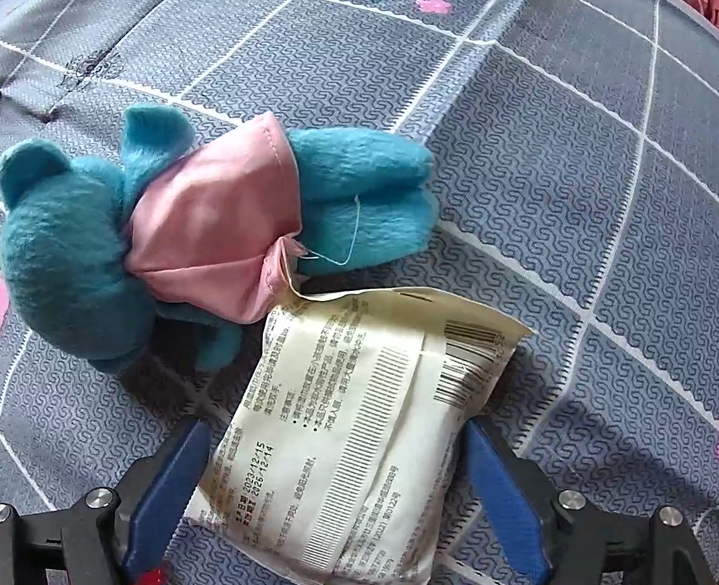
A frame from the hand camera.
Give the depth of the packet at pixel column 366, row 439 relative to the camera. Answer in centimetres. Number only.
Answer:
9.9
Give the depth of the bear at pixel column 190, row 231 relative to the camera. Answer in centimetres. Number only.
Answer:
10.1
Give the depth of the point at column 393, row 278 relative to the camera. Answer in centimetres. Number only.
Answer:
13.3
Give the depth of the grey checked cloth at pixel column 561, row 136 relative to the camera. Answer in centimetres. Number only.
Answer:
14.5
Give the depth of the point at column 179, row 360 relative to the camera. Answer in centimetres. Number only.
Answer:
13.4
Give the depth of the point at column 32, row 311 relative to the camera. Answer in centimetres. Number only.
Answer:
8.8
